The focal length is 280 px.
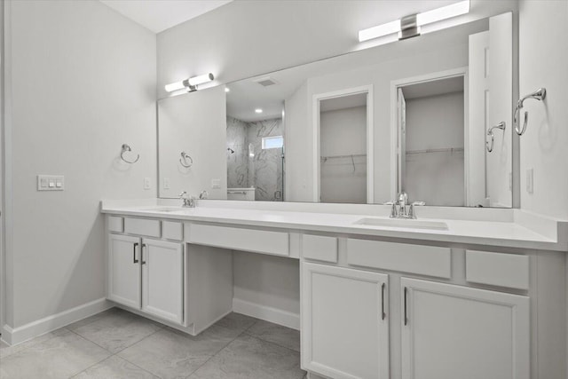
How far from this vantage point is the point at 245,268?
233 centimetres

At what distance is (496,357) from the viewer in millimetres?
1042

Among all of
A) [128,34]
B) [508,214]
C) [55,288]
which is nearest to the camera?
[508,214]

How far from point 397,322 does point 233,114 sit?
6.07ft

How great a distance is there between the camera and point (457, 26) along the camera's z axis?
157cm

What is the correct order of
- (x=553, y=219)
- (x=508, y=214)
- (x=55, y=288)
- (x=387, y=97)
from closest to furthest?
(x=553, y=219) → (x=508, y=214) → (x=387, y=97) → (x=55, y=288)

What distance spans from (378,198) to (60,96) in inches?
93.2

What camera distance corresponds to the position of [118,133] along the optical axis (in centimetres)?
247

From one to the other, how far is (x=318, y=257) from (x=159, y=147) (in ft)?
6.94

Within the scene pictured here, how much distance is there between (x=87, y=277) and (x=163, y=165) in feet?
3.71

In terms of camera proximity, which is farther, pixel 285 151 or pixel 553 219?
pixel 285 151

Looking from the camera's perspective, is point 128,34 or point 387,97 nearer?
point 387,97

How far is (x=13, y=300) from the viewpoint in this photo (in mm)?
1864

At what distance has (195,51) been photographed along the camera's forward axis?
8.37 ft

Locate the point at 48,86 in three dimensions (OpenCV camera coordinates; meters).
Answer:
(-1.67, -0.73, 2.02)

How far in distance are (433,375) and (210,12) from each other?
289cm

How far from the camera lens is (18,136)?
186 centimetres

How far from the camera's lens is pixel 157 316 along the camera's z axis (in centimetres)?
201

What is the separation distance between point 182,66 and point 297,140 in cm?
145

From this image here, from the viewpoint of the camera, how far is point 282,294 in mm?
2150

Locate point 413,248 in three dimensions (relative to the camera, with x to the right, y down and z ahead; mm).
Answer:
(533, 246, 1176)

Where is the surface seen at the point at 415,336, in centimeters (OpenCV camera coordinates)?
(55, 61, 118)
